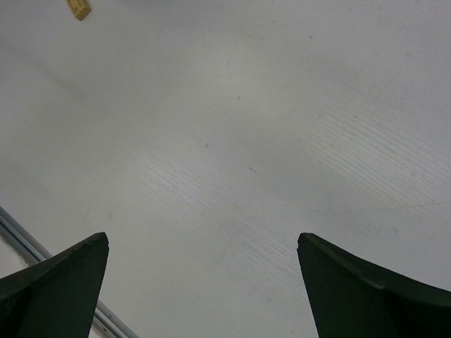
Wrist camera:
Where does the small yellow block sit laterally compared with the fingertips in meters?
Answer: Should be 0.165 meters to the left.
How far to go forward till I'm level with the small yellow block in meters?
Answer: Approximately 0.381 meters.
